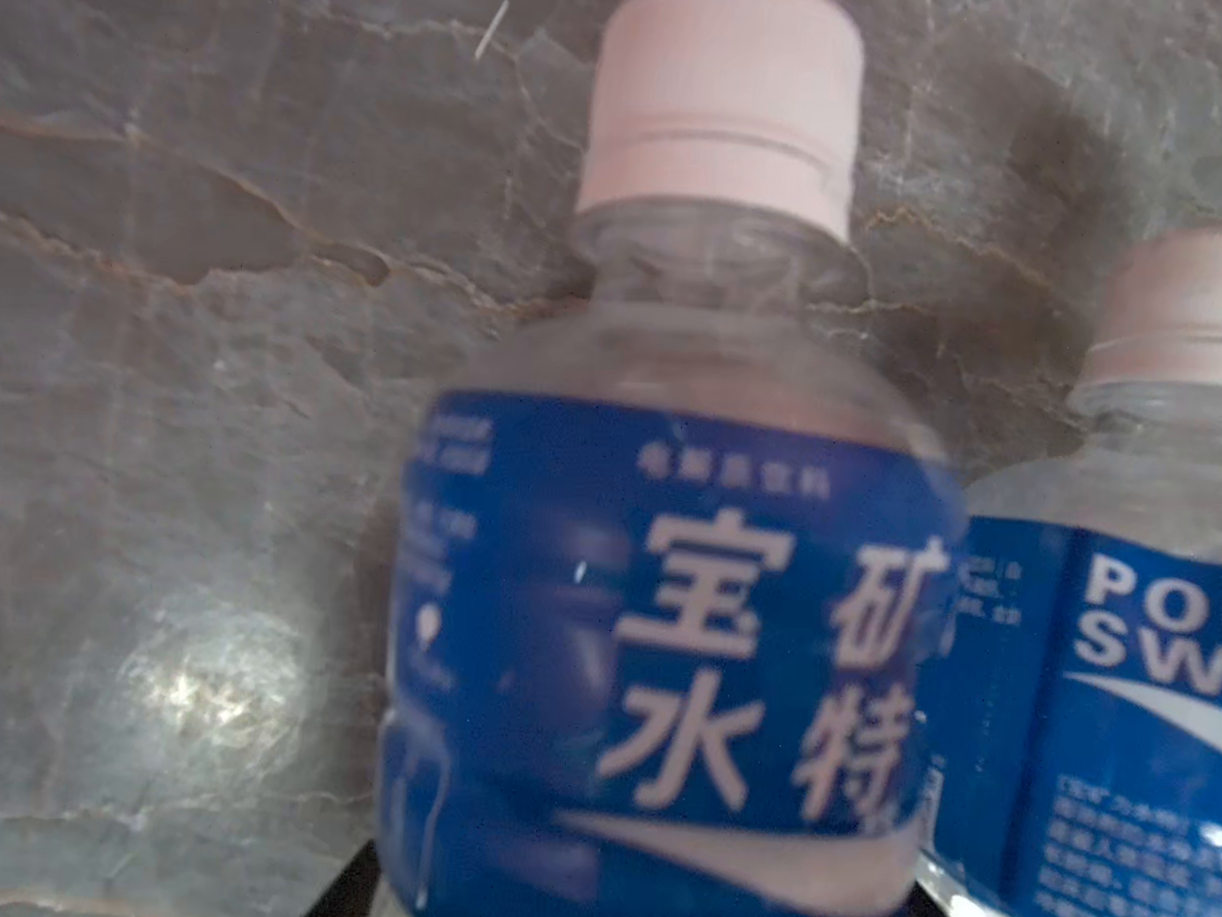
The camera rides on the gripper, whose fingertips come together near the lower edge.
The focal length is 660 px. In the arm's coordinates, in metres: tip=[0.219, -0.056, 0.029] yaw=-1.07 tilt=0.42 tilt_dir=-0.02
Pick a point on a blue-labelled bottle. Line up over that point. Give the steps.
Blue-labelled bottle: pixel (1201, 680)
Going straight down, the gripper lands at: (582, 785)
Gap right in the picture ≈ 0.057 m
Gap up in the picture ≈ 0.034 m
Picture right, in the arm's axes = (cos(yaw), sin(yaw)) = (cos(-1.07), sin(-1.07)) = (0.480, -0.877)
Picture up, in the arm's axes = (-sin(yaw), cos(yaw)) = (0.877, 0.480)
Move = gap right × picture right + gap up × picture up = 0.057 × (0.480, -0.877) + 0.034 × (0.877, 0.480) = (0.057, -0.034) m
Goal = tip + move = (0.219, -0.056) + (0.057, -0.034) = (0.276, -0.090) m
Distance to move = √(0.057² + (-0.034)²) = 0.066 m
Lined up to begin with (within 0.02 m)? 0.066 ≥ 0.02, so no
